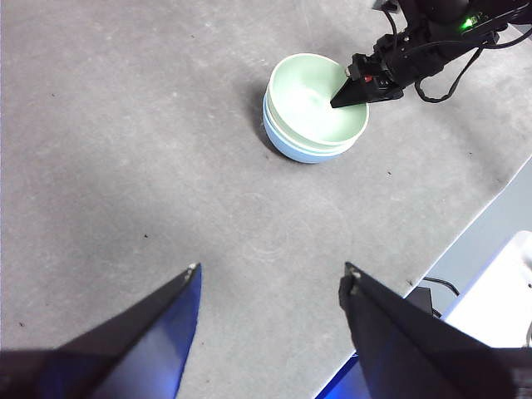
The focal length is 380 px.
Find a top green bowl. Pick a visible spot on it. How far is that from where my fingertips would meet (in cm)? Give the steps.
Where the fingertips would meet: pixel (271, 276), depth ≈ 13.3 cm
Top green bowl: pixel (305, 81), depth ≈ 56.7 cm
Ahead = object depth − fingertip depth = 56.7 − 13.3 = 43.4 cm
Right of the fingertips ≈ 5.0 cm
Down from the fingertips ≈ -20.6 cm
Straight-line distance = √(ahead² + right² + down²) = √(43.4² + 5.0² + (-20.6)²) = 48.3 cm
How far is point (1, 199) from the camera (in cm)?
43.1
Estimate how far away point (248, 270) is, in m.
0.450
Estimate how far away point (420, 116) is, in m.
0.631
